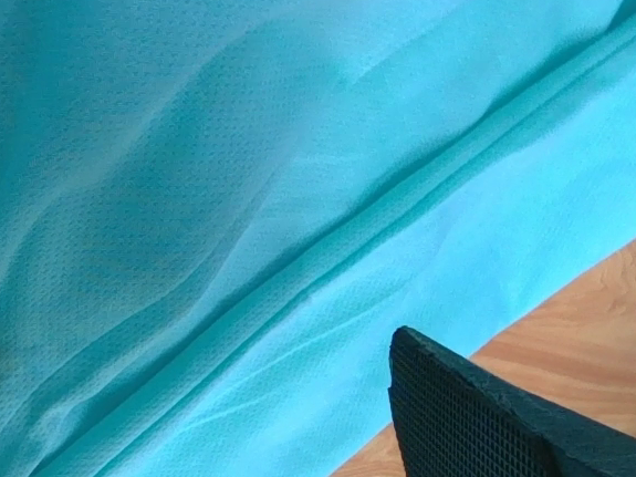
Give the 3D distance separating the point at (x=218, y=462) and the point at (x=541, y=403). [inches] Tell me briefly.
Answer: That's roughly 4.8 inches.
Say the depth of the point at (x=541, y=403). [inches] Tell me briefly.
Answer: About 4.3 inches.
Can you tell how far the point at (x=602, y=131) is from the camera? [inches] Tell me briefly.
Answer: That's 10.1 inches.
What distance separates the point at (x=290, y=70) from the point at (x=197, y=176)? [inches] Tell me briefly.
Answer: The distance is about 1.2 inches.
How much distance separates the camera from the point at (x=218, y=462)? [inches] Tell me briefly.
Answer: Maybe 8.1 inches.
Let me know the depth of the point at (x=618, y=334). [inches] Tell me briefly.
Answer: Somewhere near 14.8 inches.
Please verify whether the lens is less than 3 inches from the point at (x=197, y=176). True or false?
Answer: False
